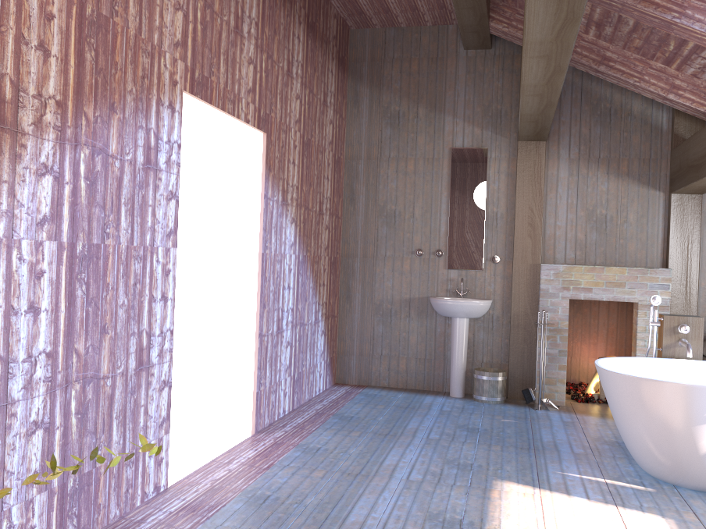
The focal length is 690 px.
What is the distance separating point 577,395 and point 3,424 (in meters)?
5.57

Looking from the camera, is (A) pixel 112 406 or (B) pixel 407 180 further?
(B) pixel 407 180

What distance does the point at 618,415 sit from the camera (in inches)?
169

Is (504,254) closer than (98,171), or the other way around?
(98,171)

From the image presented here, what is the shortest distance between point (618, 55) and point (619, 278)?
1949 mm

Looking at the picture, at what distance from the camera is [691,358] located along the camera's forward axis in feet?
16.4

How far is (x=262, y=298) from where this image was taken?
499 cm

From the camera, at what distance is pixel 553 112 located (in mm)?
5342

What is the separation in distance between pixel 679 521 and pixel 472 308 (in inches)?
119

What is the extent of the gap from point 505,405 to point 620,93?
10.2 feet

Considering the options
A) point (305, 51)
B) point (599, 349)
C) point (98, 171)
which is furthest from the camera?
point (599, 349)

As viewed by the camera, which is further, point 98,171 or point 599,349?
point 599,349

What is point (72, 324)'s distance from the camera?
2867mm

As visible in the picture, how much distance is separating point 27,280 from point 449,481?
2.59 meters

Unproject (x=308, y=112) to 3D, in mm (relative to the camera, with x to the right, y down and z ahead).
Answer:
(-380, -1285, 5848)

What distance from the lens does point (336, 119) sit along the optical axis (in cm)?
675

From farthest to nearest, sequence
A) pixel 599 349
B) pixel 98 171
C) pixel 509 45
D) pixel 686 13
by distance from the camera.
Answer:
pixel 599 349, pixel 509 45, pixel 686 13, pixel 98 171

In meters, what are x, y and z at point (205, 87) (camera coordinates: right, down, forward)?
(-0.85, -1.02, 3.96)

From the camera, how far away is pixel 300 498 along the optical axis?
3627 mm

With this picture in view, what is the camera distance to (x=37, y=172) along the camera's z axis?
2625 mm

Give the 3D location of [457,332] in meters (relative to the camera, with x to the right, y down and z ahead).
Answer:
(0.99, 0.65, 6.58)

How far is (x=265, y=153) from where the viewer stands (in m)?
4.94

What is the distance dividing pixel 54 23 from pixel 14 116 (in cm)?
45
